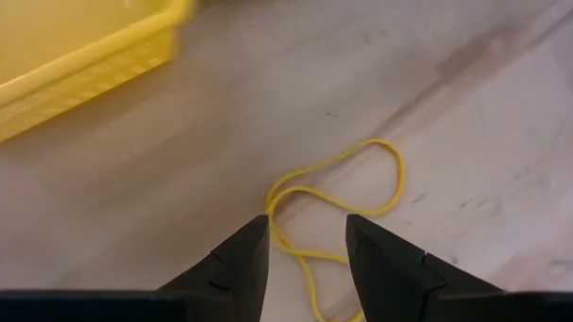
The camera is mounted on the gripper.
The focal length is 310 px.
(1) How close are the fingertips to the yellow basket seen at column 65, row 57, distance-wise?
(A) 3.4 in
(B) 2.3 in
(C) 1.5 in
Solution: A
